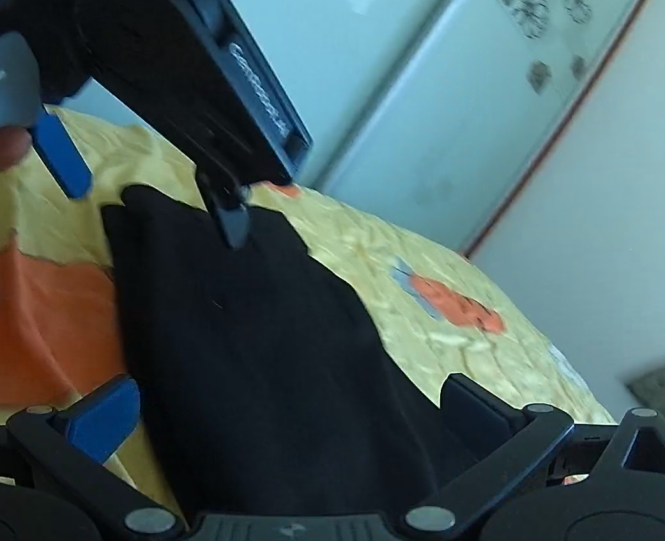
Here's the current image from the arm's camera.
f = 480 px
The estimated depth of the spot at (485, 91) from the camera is 118.1 cm.
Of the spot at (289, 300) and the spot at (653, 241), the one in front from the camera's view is the spot at (289, 300).
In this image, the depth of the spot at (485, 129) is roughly 129.6 cm.
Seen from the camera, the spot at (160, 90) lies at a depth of 12.8 cm.
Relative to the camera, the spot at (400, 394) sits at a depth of 30.2 cm.
